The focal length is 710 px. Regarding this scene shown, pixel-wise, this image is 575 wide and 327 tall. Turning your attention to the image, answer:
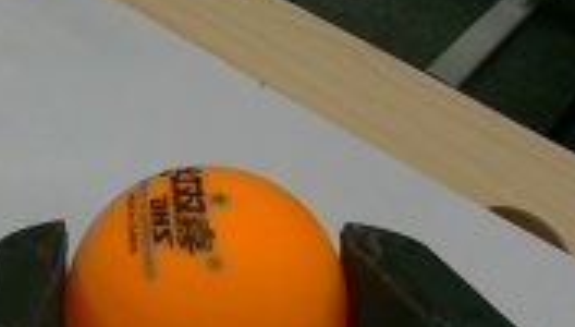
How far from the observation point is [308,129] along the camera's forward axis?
1.188 feet

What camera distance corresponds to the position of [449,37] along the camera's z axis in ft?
5.166

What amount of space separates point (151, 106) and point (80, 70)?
0.044m

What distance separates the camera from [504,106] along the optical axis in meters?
1.456

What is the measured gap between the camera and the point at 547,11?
1.694 meters

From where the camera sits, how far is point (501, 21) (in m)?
1.587

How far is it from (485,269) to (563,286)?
0.033 m

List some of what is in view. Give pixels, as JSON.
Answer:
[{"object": "orange ball", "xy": [207, 309]}]

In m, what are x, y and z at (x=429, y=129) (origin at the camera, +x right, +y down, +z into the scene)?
(0.074, -0.017, 0.411)

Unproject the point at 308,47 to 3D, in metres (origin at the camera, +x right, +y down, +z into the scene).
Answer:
(0.010, -0.067, 0.438)

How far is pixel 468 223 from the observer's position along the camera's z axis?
0.341m

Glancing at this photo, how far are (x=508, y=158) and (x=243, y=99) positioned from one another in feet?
0.482

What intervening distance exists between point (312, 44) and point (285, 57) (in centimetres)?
2.2

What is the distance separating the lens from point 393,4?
1.610 m

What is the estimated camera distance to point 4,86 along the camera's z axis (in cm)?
33.6

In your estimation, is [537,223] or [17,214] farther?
[537,223]
